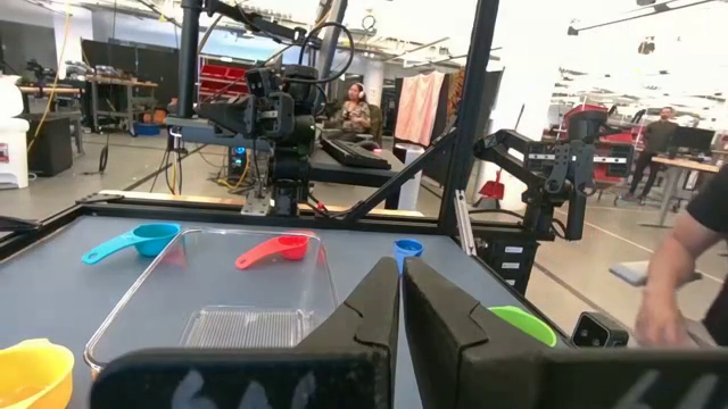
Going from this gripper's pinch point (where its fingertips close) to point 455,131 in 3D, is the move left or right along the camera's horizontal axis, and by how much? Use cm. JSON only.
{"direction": "right", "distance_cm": 17.6}

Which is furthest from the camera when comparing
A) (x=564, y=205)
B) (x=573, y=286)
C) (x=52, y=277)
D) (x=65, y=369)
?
(x=573, y=286)

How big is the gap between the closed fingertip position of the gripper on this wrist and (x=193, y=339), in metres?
0.358

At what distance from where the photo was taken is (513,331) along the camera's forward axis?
64 mm

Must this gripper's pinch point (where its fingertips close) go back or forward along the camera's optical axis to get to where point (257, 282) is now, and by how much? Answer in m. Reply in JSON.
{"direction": "forward", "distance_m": 0.409}

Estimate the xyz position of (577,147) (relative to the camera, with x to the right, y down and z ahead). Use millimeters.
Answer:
(430, -127, 749)

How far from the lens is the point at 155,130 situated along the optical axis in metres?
5.313

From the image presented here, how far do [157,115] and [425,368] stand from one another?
5953 millimetres

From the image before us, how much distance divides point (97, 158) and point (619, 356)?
18.582 ft

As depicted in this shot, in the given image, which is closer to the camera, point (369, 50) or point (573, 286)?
point (573, 286)

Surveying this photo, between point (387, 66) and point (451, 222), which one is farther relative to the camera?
point (387, 66)

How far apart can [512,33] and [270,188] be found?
14.310 feet

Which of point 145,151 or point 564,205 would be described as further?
point 145,151

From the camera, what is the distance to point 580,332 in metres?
0.441

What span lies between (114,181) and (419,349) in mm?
4712

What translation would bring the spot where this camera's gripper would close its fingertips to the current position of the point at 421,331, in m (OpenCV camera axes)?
(0.002, 0.008, -0.028)

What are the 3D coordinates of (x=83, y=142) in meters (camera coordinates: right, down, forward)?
(-3.897, -0.918, 5.013)

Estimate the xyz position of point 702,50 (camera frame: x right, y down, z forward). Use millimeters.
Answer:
(3656, -1734, 3989)

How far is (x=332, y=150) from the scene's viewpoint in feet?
4.500

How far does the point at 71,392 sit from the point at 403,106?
14.963 feet

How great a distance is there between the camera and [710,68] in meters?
3.996

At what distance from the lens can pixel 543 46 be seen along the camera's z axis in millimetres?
4116

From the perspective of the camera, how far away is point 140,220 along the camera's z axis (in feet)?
2.260

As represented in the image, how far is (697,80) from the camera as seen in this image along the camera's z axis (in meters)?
4.068

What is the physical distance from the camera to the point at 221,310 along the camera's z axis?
0.441m

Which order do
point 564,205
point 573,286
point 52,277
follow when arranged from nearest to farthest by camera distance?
point 52,277
point 564,205
point 573,286

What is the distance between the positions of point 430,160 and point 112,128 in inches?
220.15
